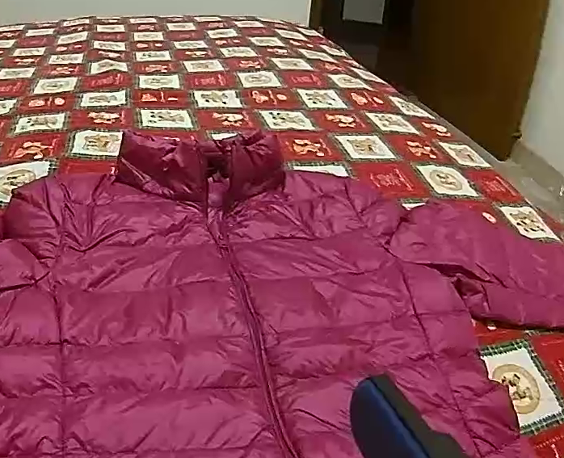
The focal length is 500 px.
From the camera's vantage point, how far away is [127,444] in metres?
0.27

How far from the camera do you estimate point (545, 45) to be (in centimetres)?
200.5

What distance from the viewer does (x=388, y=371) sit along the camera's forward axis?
0.36 meters

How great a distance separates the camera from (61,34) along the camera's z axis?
3.636ft

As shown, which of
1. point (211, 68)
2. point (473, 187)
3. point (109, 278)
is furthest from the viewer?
point (211, 68)

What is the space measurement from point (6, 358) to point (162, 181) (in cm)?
26.1

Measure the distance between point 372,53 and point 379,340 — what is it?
3700 mm

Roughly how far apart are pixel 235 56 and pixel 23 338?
2.760ft

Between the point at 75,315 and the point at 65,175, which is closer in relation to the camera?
the point at 75,315

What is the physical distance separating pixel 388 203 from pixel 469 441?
0.949 ft

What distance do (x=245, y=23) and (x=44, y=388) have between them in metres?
1.21

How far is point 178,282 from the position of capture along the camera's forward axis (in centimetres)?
40.6

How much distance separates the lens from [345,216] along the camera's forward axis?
52.2cm

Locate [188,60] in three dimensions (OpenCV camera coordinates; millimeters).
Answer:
(-180, -349, 979)

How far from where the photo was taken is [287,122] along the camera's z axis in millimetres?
754

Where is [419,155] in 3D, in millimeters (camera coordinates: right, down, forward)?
(210, -107, 727)

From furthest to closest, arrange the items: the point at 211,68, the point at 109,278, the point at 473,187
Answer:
1. the point at 211,68
2. the point at 473,187
3. the point at 109,278

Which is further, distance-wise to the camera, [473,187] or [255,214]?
[473,187]

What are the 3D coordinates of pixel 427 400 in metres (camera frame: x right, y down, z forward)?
(0.111, 0.120, 0.339)

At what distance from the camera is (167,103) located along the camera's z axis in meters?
0.76

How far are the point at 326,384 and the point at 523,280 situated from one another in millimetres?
261

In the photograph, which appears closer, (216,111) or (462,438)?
(462,438)

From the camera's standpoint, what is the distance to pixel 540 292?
46.8 cm
